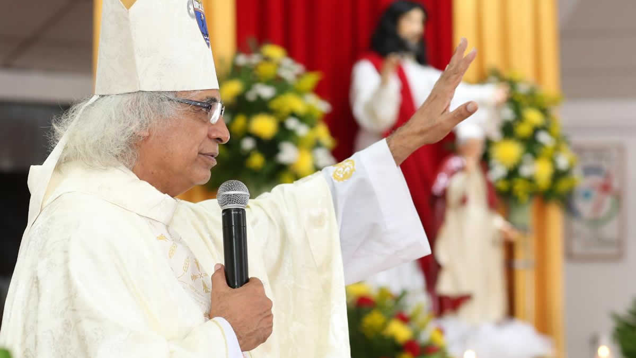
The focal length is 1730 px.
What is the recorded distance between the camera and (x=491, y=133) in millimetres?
10492

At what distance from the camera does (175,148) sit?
144 inches

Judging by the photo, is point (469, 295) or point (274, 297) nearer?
point (274, 297)

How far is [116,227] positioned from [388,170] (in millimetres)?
1135

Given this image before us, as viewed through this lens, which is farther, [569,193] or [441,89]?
[569,193]

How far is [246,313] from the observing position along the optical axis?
331 cm

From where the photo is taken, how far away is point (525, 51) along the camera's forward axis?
37.2 feet

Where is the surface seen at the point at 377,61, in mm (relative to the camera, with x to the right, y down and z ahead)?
(336, -661, 9773)

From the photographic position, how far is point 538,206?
11.4 meters

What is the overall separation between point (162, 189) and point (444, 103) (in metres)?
0.79

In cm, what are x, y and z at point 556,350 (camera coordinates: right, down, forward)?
(151, 109, 1098)

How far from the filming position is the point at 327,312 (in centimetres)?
406

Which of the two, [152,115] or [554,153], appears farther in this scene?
[554,153]

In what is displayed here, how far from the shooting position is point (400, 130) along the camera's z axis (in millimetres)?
4312

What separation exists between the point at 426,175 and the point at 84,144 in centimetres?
663

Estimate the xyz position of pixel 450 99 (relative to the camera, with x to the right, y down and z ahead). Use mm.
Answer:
(319, -191, 4164)

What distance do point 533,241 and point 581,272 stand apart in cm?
569

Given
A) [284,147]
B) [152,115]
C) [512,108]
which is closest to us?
[152,115]

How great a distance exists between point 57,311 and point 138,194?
509 millimetres

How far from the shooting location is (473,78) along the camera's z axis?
1108 centimetres

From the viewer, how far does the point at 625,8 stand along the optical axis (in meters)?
14.2

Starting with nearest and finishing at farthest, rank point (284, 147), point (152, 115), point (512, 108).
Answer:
1. point (152, 115)
2. point (284, 147)
3. point (512, 108)

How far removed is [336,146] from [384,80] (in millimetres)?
1138
